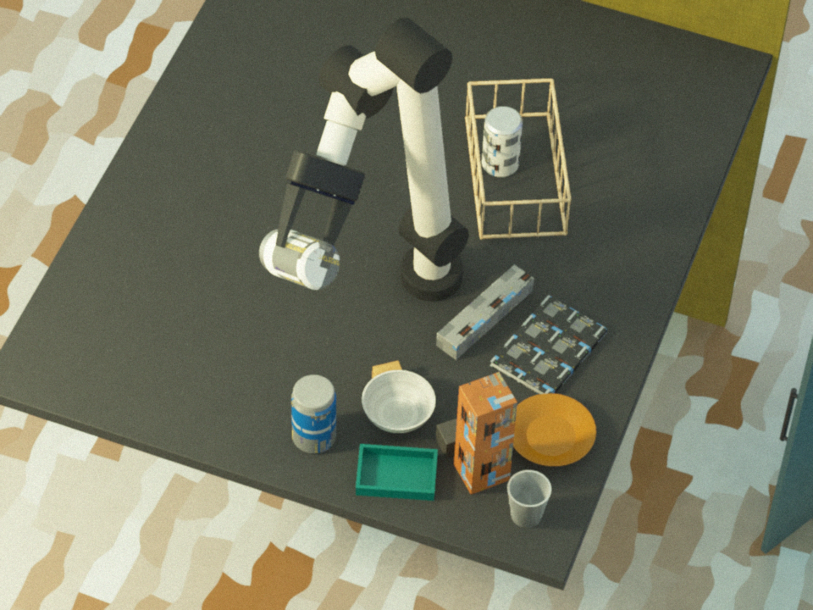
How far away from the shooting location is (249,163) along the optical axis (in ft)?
15.55

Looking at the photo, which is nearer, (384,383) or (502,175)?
(384,383)

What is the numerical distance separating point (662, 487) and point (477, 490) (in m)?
1.10

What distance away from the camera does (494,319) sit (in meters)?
4.52

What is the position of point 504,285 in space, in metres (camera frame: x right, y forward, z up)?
(0.167, 4.541, 0.033)

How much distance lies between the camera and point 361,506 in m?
4.30

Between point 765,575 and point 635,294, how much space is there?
89.9 centimetres

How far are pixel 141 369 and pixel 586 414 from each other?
29.42 inches

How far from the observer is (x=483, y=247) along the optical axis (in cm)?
463.7

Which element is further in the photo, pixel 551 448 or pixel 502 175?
pixel 502 175

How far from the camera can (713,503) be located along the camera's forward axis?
5.32 m

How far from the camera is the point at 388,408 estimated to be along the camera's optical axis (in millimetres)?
4418

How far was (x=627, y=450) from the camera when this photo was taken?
539.7cm

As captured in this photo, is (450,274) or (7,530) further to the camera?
(7,530)

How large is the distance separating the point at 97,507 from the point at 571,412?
1261mm

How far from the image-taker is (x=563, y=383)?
4461 millimetres

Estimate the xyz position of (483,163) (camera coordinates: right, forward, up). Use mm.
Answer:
(138, 4733, 251)
